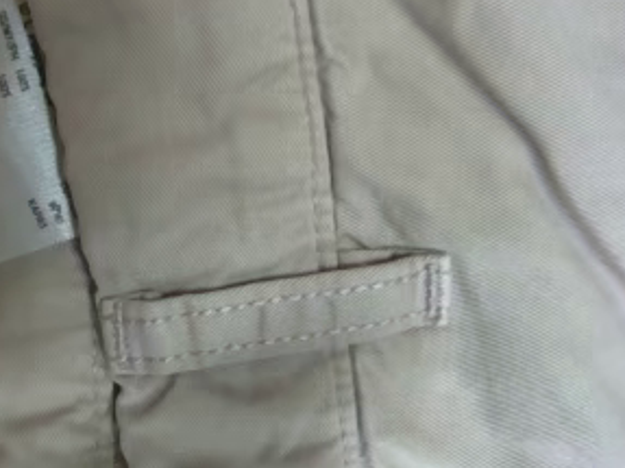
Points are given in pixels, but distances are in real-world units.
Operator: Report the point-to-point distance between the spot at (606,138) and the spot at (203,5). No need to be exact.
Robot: 8 cm
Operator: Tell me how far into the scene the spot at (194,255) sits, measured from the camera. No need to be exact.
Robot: 12 cm
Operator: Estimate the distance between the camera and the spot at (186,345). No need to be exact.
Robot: 12 cm
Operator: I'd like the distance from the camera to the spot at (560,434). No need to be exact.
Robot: 15 cm
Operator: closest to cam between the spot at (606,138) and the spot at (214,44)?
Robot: the spot at (214,44)
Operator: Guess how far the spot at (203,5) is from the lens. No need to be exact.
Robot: 12 cm
